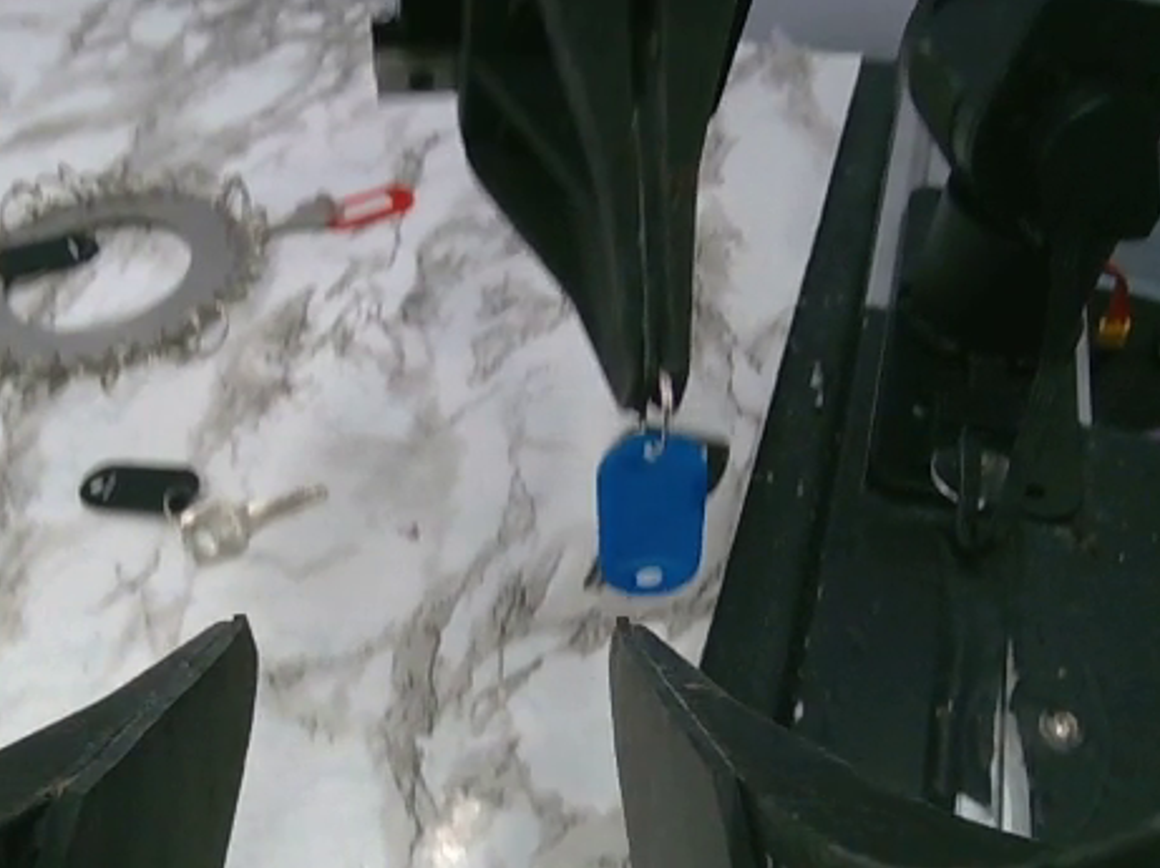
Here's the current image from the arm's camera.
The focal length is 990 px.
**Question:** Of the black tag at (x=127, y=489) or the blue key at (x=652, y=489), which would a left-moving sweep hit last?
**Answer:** the black tag

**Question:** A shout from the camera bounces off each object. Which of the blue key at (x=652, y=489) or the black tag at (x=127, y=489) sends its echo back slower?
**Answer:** the black tag

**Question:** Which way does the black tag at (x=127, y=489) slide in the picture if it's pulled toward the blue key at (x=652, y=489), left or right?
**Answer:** right

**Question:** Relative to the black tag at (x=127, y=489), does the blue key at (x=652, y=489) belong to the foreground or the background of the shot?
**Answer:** the foreground

